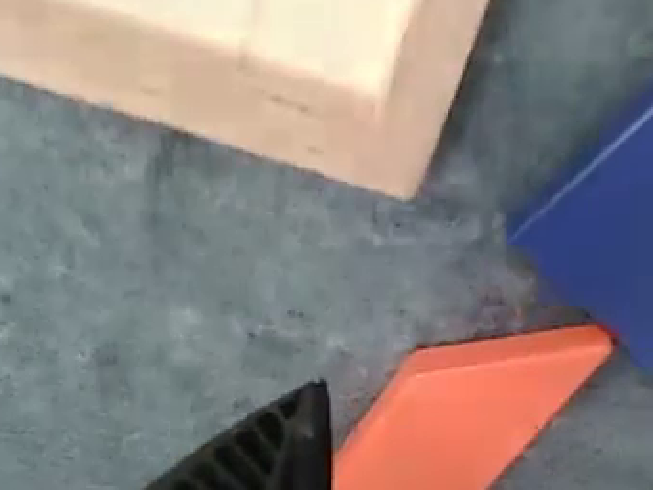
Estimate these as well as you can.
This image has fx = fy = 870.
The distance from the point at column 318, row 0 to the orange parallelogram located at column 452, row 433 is 82 millimetres.
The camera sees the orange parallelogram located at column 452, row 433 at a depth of 162 millimetres.
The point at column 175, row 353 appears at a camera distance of 164 millimetres.
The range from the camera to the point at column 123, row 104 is 135 millimetres.
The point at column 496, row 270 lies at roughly 151 millimetres from the camera.
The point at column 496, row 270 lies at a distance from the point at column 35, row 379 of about 90 millimetres.
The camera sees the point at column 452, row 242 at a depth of 149 millimetres.
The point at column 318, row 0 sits 128 millimetres from the camera.
